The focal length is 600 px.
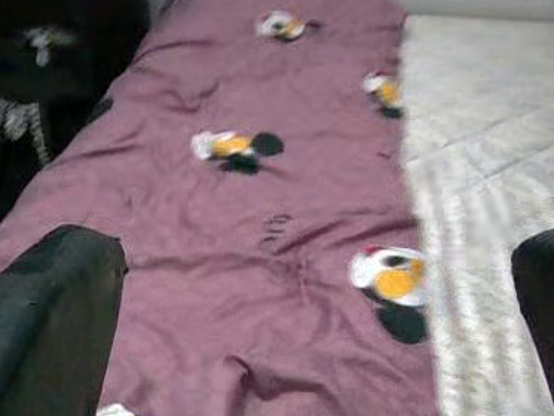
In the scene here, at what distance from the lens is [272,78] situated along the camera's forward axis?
1.039 m

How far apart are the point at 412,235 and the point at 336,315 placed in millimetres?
177

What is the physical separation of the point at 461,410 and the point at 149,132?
0.578 metres

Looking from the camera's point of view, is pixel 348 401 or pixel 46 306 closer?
pixel 46 306

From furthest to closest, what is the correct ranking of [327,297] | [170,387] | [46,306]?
[327,297] > [170,387] > [46,306]

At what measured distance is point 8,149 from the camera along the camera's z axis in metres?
1.260

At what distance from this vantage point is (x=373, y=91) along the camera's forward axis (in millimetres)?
991

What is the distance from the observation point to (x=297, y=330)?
569 mm

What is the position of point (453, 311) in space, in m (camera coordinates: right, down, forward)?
(0.182, 0.107, 0.625)

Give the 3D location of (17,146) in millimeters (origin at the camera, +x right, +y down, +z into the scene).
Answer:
(-539, -127, 1257)

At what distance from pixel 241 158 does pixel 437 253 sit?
293 millimetres

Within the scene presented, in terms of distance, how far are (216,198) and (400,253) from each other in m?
0.238

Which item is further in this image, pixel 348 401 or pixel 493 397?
pixel 493 397

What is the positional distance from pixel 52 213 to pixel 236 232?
0.752 feet

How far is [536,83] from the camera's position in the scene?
3.669 ft

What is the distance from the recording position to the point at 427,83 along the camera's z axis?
1.101 meters

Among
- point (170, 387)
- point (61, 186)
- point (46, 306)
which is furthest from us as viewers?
point (61, 186)

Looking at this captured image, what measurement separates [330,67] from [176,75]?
26.8 centimetres

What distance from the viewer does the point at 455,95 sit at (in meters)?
1.061

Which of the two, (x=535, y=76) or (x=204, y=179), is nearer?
(x=204, y=179)

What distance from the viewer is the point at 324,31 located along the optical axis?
1222mm

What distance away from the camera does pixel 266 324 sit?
1.889ft

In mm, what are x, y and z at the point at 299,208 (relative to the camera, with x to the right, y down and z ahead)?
(26, 1, 723)
